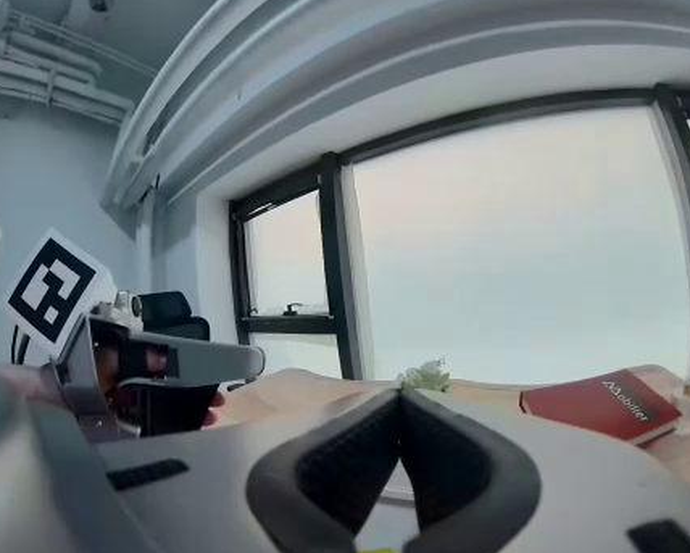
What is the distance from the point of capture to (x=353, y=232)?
3.965ft

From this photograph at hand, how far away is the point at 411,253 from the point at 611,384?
86.9 centimetres

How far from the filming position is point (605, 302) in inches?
22.84

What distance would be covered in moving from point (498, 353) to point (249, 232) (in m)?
1.655

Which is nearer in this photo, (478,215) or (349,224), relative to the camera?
(478,215)

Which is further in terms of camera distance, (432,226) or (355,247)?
(355,247)

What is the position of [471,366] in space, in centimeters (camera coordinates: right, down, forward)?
(52.2, 39.3, 90.1)

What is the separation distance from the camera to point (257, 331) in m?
1.614

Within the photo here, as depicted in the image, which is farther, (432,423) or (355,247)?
(355,247)

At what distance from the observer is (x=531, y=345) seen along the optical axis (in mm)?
756

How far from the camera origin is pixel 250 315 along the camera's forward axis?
5.484 ft

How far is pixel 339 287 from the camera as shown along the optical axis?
1.165 meters

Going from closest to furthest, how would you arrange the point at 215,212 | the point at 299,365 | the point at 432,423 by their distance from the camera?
the point at 432,423 < the point at 299,365 < the point at 215,212

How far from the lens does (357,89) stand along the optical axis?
32.29 inches

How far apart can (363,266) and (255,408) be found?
763mm

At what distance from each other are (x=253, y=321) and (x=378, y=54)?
161.0 cm

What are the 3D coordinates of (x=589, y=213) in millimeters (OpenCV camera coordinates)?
(901, -244, 608)

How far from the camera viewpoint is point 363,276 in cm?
119.3

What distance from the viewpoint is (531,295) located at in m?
0.755

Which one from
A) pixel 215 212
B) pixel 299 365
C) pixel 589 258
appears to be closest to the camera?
pixel 589 258

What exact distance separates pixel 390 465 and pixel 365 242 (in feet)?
3.695

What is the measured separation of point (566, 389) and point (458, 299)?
645mm

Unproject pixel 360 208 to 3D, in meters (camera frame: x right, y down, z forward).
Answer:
(0.070, -0.339, 1.196)
